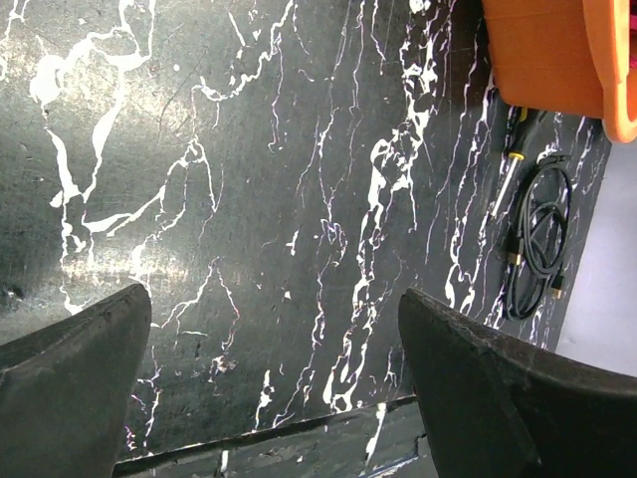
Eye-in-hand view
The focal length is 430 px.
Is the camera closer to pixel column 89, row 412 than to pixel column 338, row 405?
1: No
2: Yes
2
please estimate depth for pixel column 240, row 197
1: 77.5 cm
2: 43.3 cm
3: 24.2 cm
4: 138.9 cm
3
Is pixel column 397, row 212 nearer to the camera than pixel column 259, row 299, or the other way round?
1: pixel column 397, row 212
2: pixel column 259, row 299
2
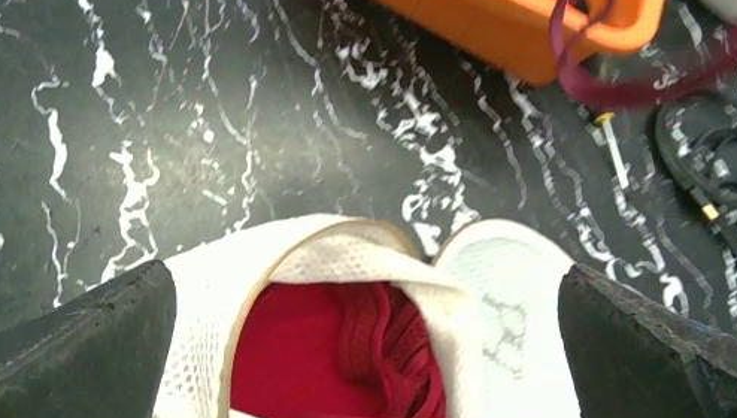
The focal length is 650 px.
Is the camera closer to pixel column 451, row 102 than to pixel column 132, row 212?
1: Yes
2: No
2
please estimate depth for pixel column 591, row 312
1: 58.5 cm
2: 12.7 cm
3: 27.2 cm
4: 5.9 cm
2
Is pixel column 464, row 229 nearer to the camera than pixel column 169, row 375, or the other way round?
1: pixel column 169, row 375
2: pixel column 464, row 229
1
